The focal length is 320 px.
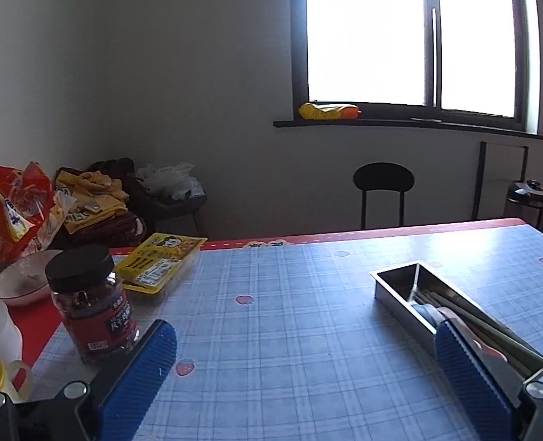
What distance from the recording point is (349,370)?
1.118 feet

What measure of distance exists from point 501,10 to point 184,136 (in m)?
1.893

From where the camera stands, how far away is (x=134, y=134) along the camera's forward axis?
4.240 ft

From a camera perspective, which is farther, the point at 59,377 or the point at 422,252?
the point at 422,252

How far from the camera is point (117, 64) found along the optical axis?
1.188 m

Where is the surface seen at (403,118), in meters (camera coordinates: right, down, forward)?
(0.620, -0.499, 1.410)

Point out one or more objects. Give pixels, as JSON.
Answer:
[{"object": "tray", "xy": [391, 286]}]

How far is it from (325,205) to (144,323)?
3.598ft

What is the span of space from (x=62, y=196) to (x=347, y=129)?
112.1cm

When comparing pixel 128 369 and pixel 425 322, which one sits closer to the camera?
pixel 128 369

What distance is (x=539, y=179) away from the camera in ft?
4.708

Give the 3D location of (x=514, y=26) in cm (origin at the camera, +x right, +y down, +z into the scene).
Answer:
(138.3, -118.9, 124.8)

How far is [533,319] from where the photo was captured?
0.356 metres

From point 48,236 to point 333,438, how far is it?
2.656ft

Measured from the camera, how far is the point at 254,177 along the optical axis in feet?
4.530

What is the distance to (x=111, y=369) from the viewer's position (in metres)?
0.079

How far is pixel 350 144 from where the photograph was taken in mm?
1357
